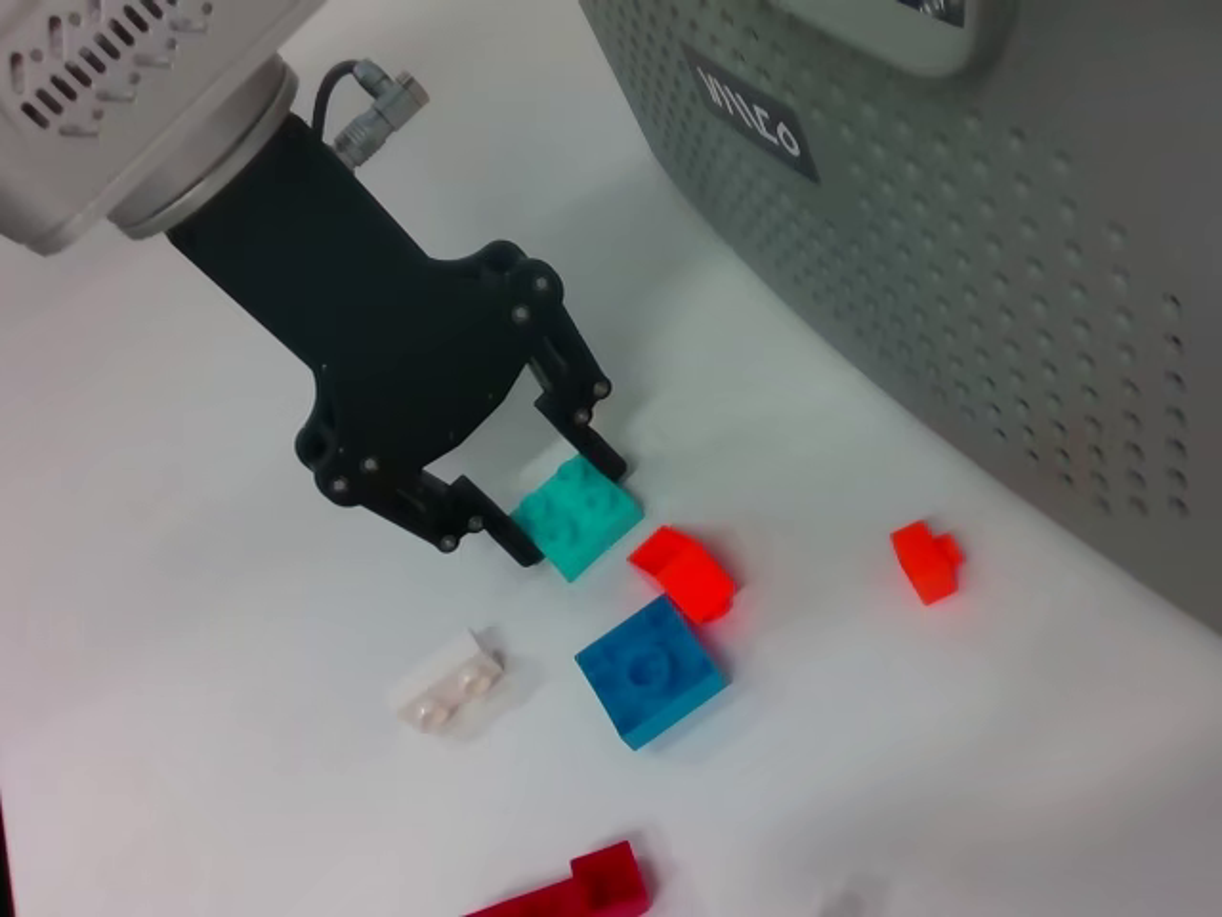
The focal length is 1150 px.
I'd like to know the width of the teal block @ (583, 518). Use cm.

The teal block @ (583, 518): about 3.1 cm.

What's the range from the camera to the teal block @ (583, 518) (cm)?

The camera is 36.0 cm from the teal block @ (583, 518).

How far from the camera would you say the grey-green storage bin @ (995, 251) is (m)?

0.226 m from the camera.

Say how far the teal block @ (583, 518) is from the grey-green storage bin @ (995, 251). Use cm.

roughly 16.9 cm

